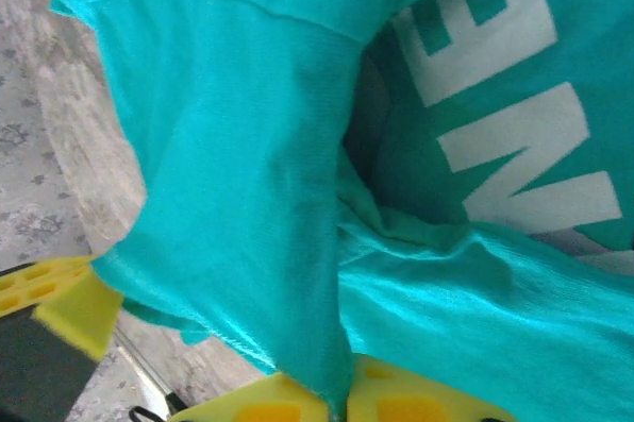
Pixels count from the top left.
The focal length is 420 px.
Please say whether the teal cloth t-shirt at pixel (232, 61) lies to the right of the robot's hand. Write 1 for yes and 0 for no.
0
What's the approach-axis offset to the teal cloth t-shirt at pixel (232, 61) from the fingertips, in cm? Reply in plain English.
Close to 3.6 cm.
The teal cloth t-shirt at pixel (232, 61) relative to the end effector axis, up/down, as seen from the wrist camera, in cm? Reply in plain English.
6.4 cm up in the wrist view.
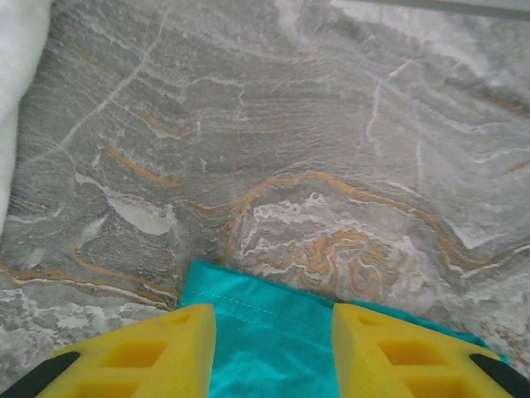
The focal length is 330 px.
What's the approach-axis offset to the teal cloth at pixel (273, 348) from the fingertips, in cm? Reply in plain English.
Close to 2.7 cm.
The teal cloth at pixel (273, 348) relative to the end effector axis, up/down, as seen from the wrist camera, in cm? Reply in plain English.
4.4 cm down in the wrist view.
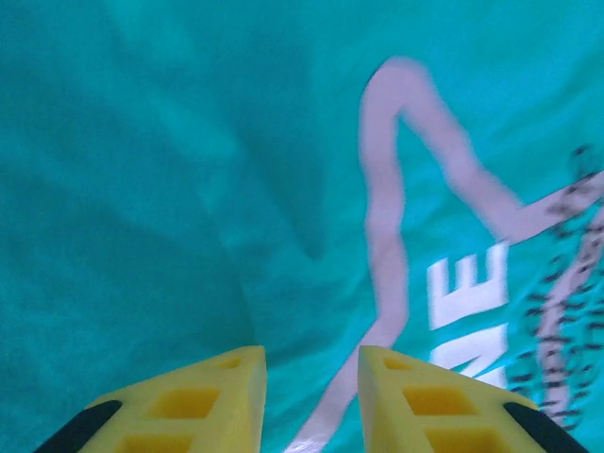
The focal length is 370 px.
What's the approach-axis offset to the teal cloth at pixel (185, 189) from the fingertips, in cm? Reply in plain English.
Close to 0.8 cm.
The teal cloth at pixel (185, 189) relative to the end effector axis, up/down, as seen from the wrist camera, in cm? Reply in plain English.
4.4 cm up in the wrist view.
